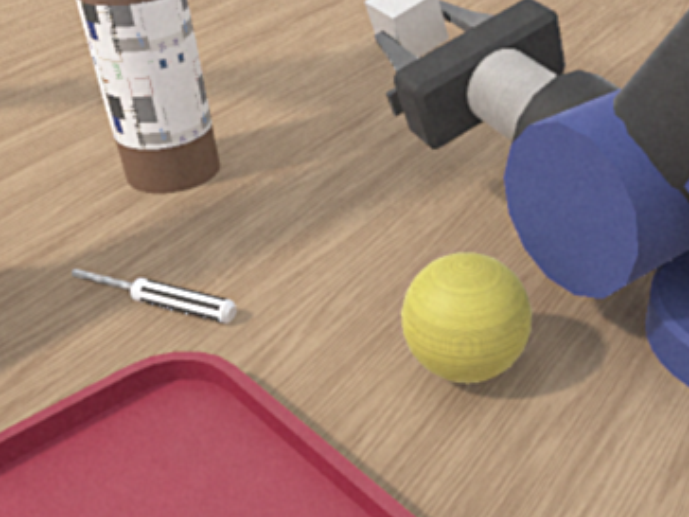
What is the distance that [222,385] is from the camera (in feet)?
1.67

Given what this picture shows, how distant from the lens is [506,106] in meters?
0.55

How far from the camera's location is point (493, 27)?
1.962ft

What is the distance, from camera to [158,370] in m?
0.51

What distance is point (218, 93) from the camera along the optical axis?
87.0 centimetres

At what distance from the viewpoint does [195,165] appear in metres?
0.71
